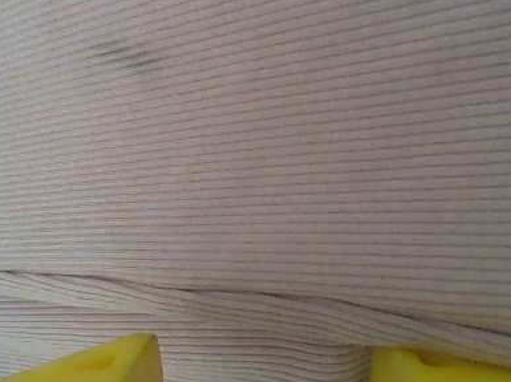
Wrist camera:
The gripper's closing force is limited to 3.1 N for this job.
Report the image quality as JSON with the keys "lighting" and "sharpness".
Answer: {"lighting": "dim", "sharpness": "slightly soft"}
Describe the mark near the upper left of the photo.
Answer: a faint dark smudge
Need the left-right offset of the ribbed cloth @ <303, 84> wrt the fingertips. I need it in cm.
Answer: right by 0.6 centimetres
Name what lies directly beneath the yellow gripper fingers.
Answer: pale striped fabric
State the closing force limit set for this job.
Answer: The closing force limit is 3.1 N.
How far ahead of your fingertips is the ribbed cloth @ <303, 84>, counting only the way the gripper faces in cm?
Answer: 1.4 centimetres
